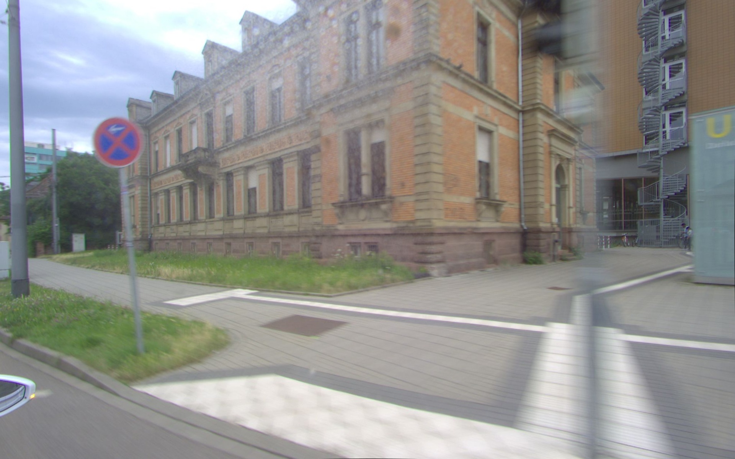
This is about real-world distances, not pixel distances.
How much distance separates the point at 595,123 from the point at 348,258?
399 inches

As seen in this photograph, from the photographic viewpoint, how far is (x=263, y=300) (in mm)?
8384

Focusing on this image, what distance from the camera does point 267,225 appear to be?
19.6 meters

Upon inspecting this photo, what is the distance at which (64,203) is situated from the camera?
40324 millimetres

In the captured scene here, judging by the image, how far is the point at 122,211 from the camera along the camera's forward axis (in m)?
43.2

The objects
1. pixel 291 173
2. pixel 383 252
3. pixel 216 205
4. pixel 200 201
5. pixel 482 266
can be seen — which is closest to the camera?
pixel 383 252

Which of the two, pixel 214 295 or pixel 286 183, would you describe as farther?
pixel 286 183

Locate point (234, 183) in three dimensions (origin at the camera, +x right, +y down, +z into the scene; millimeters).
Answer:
(-7897, -2986, 22197)

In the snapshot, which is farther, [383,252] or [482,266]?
[482,266]

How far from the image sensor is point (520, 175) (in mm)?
16584

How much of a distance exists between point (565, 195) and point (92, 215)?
47487 mm

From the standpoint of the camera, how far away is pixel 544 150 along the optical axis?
16672mm

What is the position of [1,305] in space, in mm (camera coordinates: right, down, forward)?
(-7347, 1335, 7534)

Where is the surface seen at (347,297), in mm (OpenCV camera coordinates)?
(-469, 1314, 8367)

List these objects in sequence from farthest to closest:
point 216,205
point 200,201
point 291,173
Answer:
point 200,201
point 216,205
point 291,173

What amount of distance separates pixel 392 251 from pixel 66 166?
44.5 m

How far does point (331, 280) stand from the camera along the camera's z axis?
9.49m

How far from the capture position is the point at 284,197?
60.9 ft

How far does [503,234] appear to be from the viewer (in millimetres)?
15177

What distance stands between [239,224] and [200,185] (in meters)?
5.94

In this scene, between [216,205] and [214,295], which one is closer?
[214,295]

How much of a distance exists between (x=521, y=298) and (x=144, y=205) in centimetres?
3318

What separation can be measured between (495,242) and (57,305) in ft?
43.4
